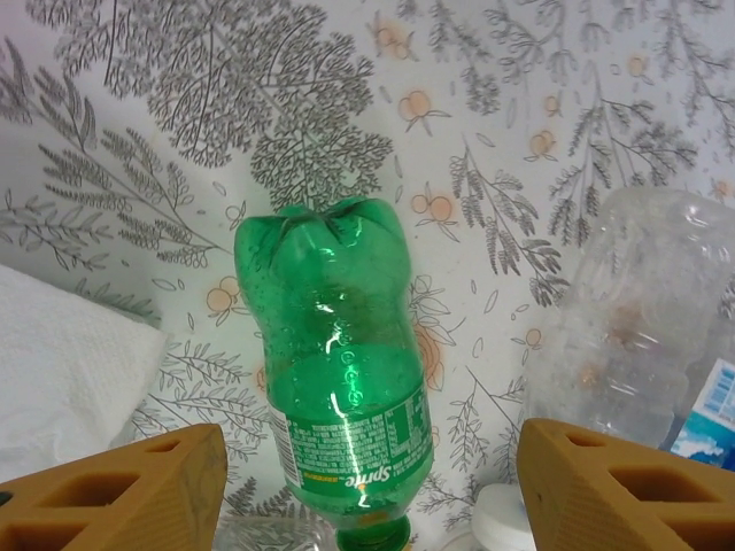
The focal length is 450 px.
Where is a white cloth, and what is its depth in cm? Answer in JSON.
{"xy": [57, 367], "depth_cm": 12.0}
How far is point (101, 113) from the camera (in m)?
0.16
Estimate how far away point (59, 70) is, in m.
0.16
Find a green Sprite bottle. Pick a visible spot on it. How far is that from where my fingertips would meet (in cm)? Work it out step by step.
Where the fingertips would meet: at (371, 444), depth ≈ 9.3 cm
Green Sprite bottle: at (339, 367), depth ≈ 14.8 cm
Ahead = object depth − fingertip depth = 14.8 − 9.3 = 5.5 cm
Right of the fingertips ≈ -0.9 cm
Down from the fingertips ≈ -0.5 cm
Total distance = √(ahead² + right² + down²) = √(5.5² + (-0.9)² + (-0.5)²) = 5.6 cm
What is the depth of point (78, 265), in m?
0.17
